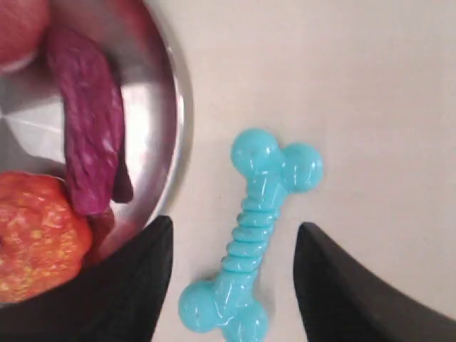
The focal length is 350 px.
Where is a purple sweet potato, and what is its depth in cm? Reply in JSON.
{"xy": [86, 120], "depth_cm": 21.8}
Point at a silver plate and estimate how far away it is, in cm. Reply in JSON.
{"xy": [174, 106], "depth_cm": 24.4}
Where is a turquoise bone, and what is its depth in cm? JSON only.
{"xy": [251, 239], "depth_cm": 22.6}
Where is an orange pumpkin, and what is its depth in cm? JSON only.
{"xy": [32, 239], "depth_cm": 20.3}
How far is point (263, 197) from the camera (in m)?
0.226
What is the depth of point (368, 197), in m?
0.245
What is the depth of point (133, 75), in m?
0.246
